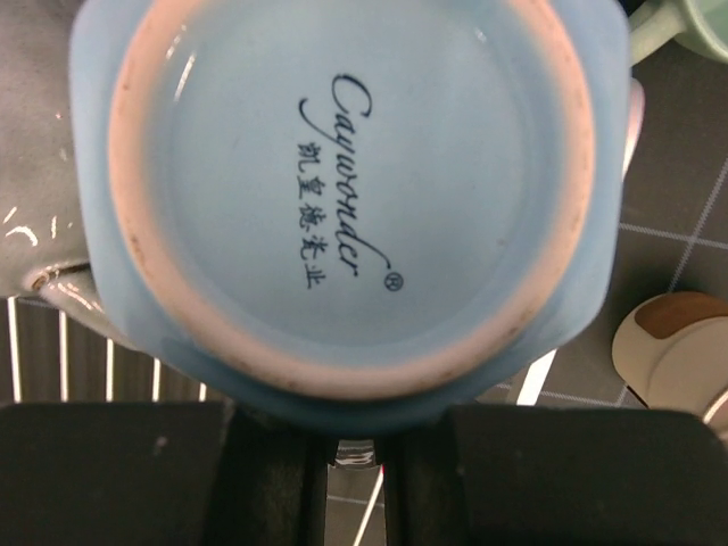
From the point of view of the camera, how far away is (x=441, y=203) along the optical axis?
70 millimetres

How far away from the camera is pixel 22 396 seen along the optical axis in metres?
0.28

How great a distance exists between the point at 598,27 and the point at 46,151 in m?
0.12

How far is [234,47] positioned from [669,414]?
0.226 ft

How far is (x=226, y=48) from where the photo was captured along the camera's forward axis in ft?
0.21

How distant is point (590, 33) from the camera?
0.228 ft

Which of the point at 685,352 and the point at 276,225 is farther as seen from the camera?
the point at 685,352

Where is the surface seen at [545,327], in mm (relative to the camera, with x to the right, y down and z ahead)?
(30, 9, 74)

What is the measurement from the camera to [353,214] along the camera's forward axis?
0.07 meters

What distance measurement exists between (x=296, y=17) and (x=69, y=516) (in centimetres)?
6.5

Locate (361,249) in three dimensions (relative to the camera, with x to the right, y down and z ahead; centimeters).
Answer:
(-0.1, -0.4, 6.9)

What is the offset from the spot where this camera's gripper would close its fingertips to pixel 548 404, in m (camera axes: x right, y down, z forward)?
(0.117, 0.061, 0.125)

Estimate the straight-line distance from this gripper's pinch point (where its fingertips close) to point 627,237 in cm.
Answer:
17.6

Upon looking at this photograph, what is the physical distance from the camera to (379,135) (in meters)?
0.07

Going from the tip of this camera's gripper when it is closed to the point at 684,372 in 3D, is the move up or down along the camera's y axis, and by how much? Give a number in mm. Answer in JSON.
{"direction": "down", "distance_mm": 26}

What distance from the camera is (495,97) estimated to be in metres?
0.07

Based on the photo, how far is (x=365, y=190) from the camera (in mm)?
68

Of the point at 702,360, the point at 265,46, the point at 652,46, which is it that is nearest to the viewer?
the point at 265,46

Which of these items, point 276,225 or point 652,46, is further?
point 652,46

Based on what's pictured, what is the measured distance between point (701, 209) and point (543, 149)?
0.731ft

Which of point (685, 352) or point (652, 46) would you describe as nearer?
point (652, 46)

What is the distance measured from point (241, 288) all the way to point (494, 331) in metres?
0.04

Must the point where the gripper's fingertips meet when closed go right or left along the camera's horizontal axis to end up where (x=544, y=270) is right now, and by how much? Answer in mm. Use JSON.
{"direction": "right", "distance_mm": 32}

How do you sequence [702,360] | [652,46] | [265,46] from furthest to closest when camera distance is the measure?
[702,360] > [652,46] > [265,46]

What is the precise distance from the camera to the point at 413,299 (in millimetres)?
71

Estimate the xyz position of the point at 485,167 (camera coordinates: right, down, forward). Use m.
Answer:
(0.019, -0.017, 0.071)
